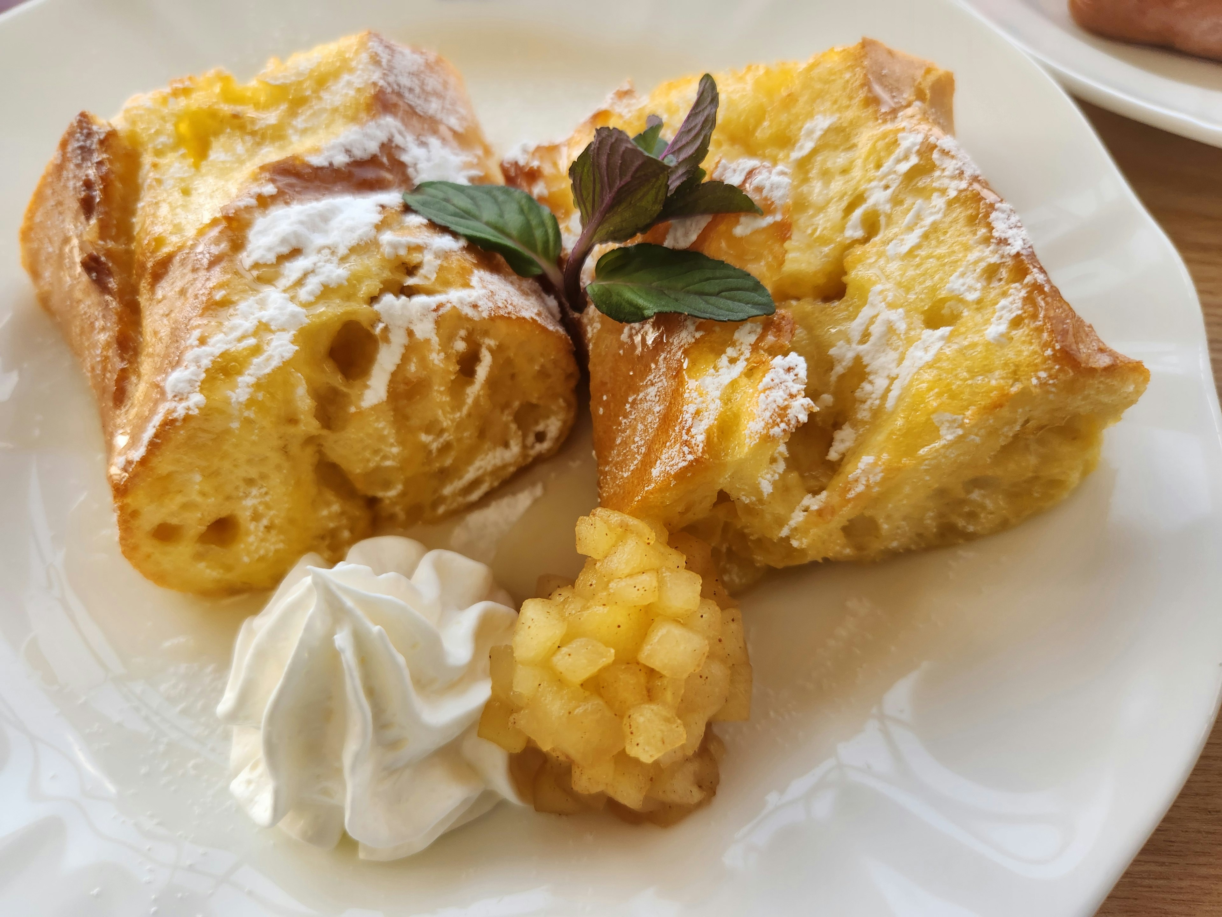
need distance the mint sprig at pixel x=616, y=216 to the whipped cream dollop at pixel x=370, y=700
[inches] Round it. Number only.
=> 3
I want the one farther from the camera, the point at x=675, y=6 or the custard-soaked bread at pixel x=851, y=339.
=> point at x=675, y=6
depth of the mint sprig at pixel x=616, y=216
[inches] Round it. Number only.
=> 6
